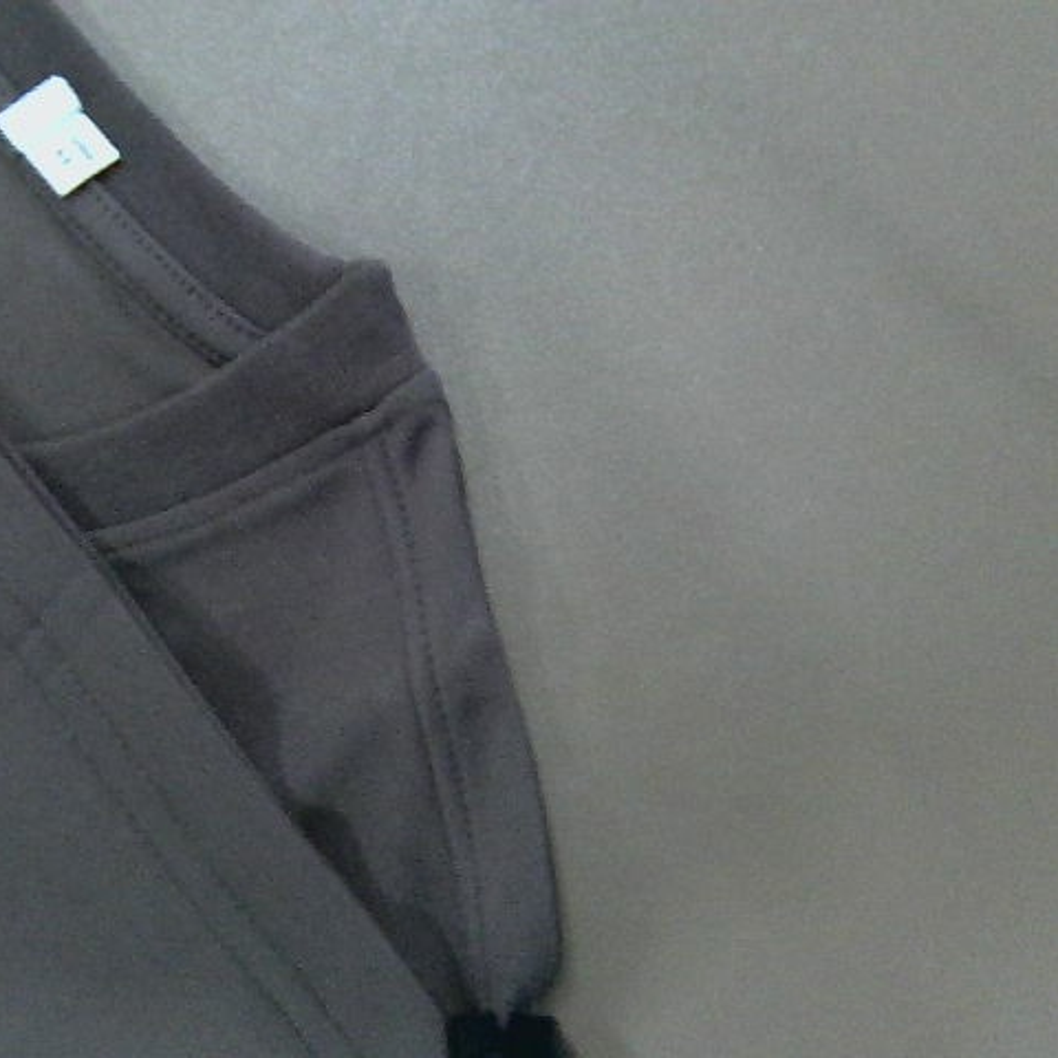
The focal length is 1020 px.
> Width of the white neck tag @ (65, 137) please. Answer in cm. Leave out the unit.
1.3
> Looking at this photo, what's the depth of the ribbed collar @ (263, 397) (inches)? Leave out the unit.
6.4
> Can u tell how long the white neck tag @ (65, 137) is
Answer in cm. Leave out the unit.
1.9
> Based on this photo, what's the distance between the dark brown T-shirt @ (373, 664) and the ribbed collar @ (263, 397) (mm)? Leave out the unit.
46
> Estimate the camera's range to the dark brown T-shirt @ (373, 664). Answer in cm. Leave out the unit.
16.0
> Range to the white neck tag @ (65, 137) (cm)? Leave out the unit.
17.0
